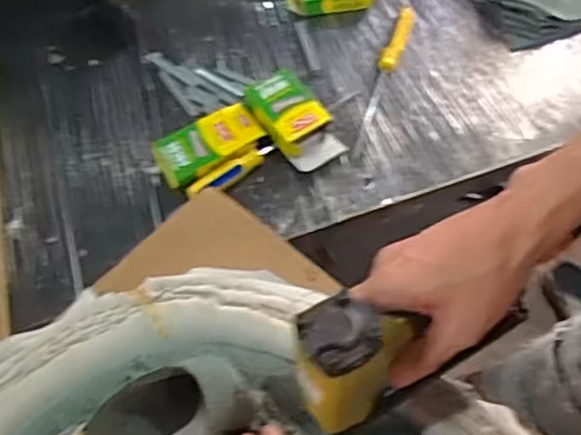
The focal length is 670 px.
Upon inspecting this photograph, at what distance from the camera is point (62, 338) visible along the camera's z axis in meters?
0.549

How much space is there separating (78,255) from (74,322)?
1.213ft

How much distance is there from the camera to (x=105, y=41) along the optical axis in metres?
1.087

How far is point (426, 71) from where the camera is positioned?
3.409ft

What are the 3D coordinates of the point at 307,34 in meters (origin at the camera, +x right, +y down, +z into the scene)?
(0.028, -0.295, 1.081)

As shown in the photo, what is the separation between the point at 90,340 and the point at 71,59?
0.673 meters

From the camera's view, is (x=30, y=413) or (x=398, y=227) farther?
(x=398, y=227)

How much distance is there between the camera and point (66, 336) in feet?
1.805

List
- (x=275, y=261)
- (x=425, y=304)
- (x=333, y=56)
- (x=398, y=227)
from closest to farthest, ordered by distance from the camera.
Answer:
(x=425, y=304) < (x=275, y=261) < (x=398, y=227) < (x=333, y=56)

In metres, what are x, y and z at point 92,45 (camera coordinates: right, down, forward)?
(-0.319, -0.278, 1.088)

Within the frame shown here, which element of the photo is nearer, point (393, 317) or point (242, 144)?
point (393, 317)

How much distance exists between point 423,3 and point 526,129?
0.923ft

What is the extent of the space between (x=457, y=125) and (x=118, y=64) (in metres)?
0.532

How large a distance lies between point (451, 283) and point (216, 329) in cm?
22.3

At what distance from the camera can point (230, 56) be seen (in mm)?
1058

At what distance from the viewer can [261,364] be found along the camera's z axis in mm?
527

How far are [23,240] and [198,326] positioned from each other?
47.4 centimetres

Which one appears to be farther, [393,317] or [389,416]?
[389,416]

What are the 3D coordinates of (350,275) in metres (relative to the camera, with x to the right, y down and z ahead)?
(0.087, 0.084, 0.979)

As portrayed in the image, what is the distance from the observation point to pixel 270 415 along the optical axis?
1.647ft

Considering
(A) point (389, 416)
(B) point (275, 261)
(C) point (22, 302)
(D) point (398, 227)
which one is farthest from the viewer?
(D) point (398, 227)

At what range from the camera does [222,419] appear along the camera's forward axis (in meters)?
0.453

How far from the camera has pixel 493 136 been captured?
97.9cm
